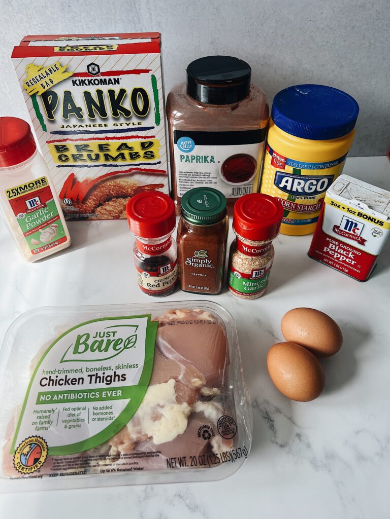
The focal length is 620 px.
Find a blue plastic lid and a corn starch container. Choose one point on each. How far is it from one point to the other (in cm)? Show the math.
Blue plastic lid: at (315, 111), depth ≈ 62.8 cm
Corn starch container: at (306, 150), depth ≈ 62.0 cm
Gap across the image ≈ 4.2 cm
Depth gap = 62.8 − 62.0 = 0.8 cm
Straight-line distance = √(gap across the image² + depth gap²) = √(4.2² + 0.8²) = 4.3 cm
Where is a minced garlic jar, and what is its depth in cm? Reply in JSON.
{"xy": [253, 244], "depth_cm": 58.1}
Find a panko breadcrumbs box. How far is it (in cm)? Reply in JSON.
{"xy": [96, 116], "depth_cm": 62.8}
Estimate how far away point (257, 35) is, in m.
0.663
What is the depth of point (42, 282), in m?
0.659
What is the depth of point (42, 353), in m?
0.559
